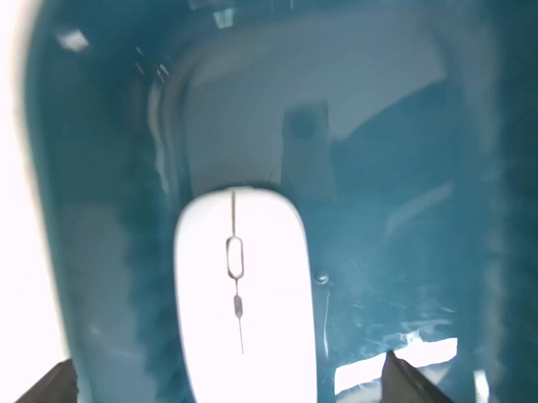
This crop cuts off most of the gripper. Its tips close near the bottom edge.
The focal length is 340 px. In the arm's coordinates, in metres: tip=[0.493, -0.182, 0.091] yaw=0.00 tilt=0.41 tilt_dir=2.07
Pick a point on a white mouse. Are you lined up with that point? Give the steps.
White mouse: at (246, 314)
Going straight down, the gripper lands at: (253, 308)
Gap right in the image ≈ -0.003 m
Gap up in the image ≈ -0.003 m
Image right, in the arm's axes = (cos(yaw), sin(yaw)) = (cos(0.00), sin(0.00)) = (1.000, 0.000)
Image up, in the arm's axes = (-sin(yaw), cos(yaw)) = (0.000, 1.000)
Move = gap right · image right + gap up · image up = -0.003 · (1.000, 0.000) + (-0.003) · (0.000, 1.000) = (-0.003, -0.003) m
Target = tip + move = (0.493, -0.182) + (-0.003, -0.003) = (0.490, -0.185) m
Distance to move = √((-0.003)² + (-0.003)²) = 0.004 m
Lined up (within 0.02 m)? 0.004 < 0.02, so yes
